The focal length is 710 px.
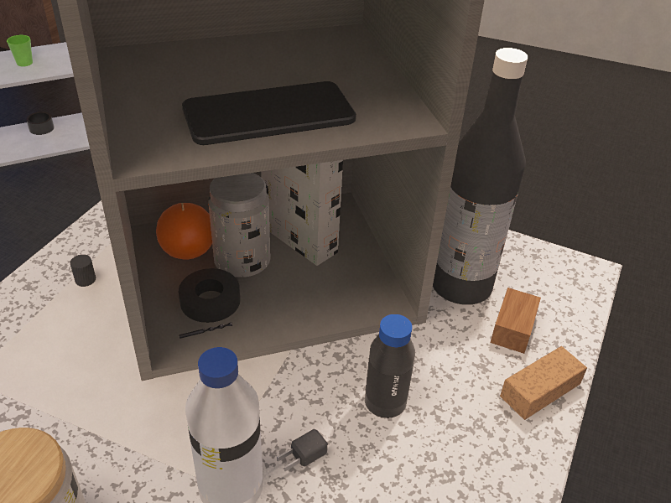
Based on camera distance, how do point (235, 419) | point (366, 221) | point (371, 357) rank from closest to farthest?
point (235, 419), point (371, 357), point (366, 221)

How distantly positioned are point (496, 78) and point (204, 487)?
46.4cm

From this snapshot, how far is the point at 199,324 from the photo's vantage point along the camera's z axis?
2.597 feet

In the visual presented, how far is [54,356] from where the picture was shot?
0.765m

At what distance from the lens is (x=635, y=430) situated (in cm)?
186.2

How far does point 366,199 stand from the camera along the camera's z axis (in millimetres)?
922

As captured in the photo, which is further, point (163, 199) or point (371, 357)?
point (163, 199)

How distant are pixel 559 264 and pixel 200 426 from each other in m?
0.540

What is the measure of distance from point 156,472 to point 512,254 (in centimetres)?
51.2

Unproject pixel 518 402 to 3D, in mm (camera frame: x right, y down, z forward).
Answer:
(186, 154, 725)

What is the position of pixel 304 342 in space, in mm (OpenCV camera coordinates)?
(-35, 100, 784)

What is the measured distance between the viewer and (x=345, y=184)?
97.4 cm

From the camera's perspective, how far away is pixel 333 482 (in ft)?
2.189

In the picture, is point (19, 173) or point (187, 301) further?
point (19, 173)

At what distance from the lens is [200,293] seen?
827 mm

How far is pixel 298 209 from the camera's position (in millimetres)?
843

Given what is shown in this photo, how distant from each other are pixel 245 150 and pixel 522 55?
0.281 m
